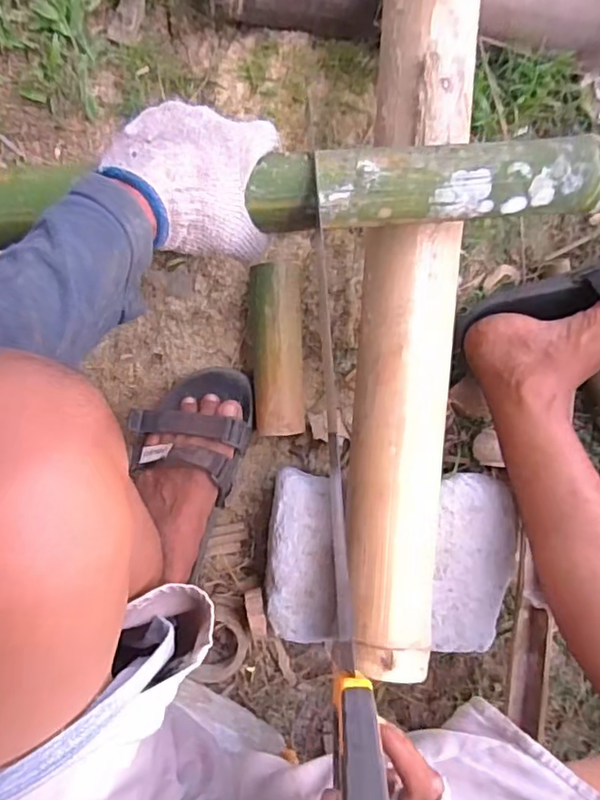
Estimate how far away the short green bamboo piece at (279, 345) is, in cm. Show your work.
Endpoints: (273, 257), (278, 437)
Real size: about 19.6 cm
Size in pixels = sqrt((278 - 273)^2 + (437 - 257)^2) = 180 px
Focal length: about 580 px
Distance from the camera = focal length * real size / size in pixels = 580 * 19.6 / 180 = 63.2 cm
